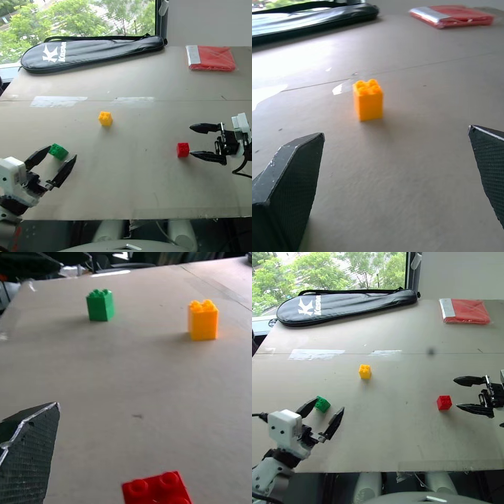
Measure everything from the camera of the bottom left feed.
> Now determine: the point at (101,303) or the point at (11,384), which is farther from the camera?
the point at (101,303)
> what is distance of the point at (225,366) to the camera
29.8 centimetres
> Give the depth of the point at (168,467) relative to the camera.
19.8 centimetres
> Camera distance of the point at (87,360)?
34.3 centimetres
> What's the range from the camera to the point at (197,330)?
34.8 centimetres
